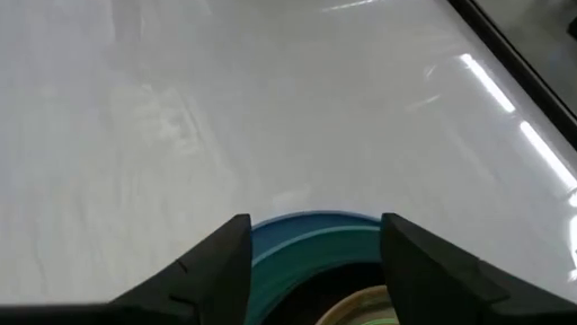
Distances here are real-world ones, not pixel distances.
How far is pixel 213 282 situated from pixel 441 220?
0.297 metres

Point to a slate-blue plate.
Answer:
(309, 228)

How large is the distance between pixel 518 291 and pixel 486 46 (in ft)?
1.650

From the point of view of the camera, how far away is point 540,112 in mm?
437

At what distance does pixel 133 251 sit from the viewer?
24.2cm

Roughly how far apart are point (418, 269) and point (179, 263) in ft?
0.169

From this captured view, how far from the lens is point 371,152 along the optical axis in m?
0.338

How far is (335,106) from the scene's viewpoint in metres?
0.357

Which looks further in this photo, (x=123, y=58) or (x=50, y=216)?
(x=123, y=58)

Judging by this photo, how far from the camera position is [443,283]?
0.233 ft

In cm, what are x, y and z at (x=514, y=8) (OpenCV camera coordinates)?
(149.1, -101.5, 241.8)

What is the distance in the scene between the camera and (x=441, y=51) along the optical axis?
448 mm

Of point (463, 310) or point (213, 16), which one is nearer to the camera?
point (463, 310)

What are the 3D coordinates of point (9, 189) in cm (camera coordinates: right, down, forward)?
(-18.6, 1.8, 24.2)

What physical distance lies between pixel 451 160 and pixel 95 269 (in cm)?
31.9

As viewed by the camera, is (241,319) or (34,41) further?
(34,41)

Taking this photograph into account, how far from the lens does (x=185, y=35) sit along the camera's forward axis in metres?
0.354

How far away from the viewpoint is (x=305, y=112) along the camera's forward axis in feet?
1.127
